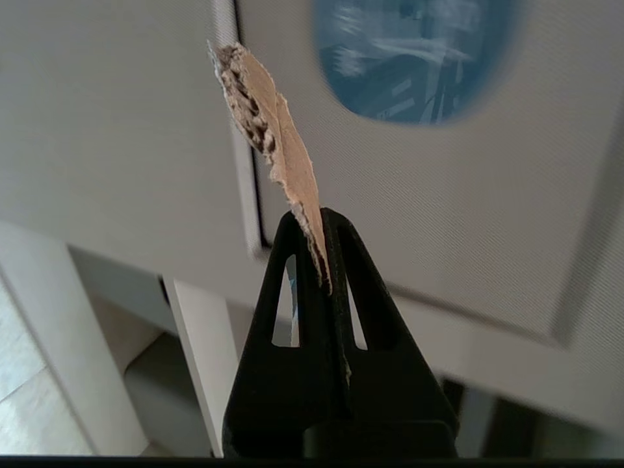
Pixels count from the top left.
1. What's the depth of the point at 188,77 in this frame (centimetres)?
24.2
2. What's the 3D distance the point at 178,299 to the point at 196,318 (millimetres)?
42
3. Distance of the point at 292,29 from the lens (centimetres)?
20.9
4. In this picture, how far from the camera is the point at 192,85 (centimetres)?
24.4
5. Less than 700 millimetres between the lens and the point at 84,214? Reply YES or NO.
YES
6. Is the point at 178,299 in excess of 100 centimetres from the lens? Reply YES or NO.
NO
